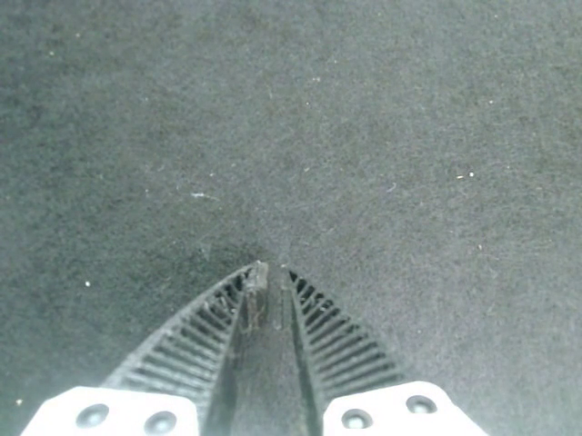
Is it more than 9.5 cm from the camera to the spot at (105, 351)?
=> yes
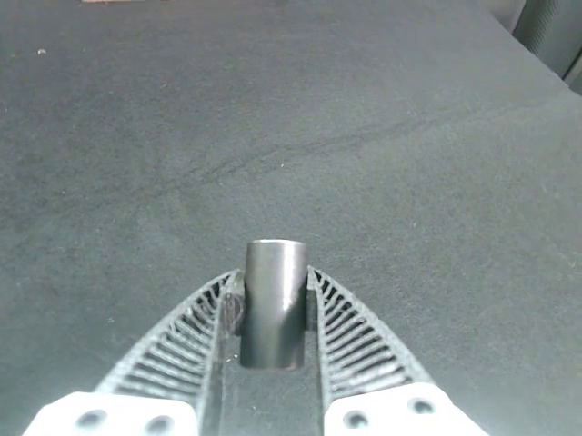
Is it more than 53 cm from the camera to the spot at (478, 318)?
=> no
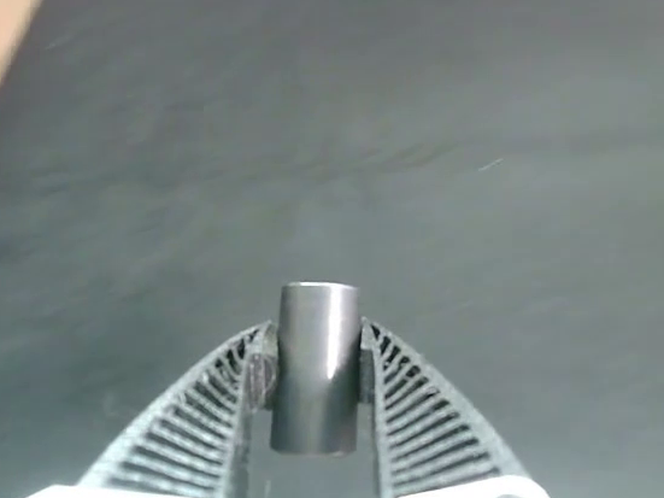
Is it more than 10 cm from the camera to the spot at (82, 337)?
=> yes
